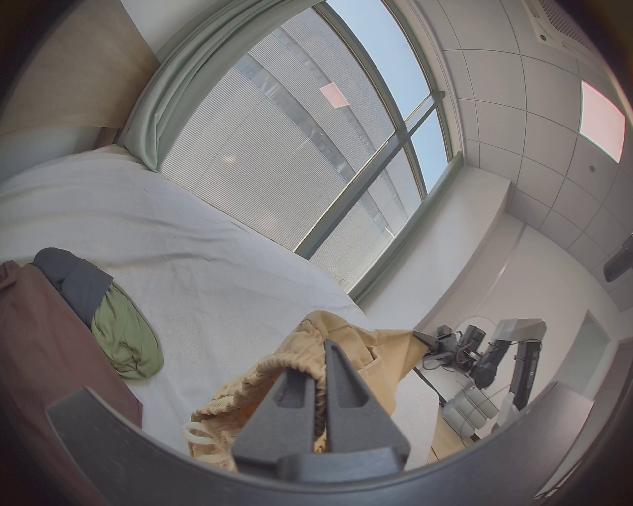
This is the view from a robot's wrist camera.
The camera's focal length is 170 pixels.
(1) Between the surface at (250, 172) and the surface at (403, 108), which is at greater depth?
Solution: the surface at (403, 108)
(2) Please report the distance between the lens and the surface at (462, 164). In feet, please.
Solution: 6 ft
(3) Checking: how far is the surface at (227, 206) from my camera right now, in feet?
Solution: 4 ft
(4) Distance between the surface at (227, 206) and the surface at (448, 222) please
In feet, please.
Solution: 8 ft
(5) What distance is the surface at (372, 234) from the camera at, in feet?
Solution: 6 ft
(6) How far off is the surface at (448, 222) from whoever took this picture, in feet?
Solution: 6 ft
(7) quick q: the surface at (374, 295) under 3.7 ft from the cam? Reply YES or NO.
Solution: NO
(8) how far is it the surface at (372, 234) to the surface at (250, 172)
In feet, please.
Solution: 5 ft
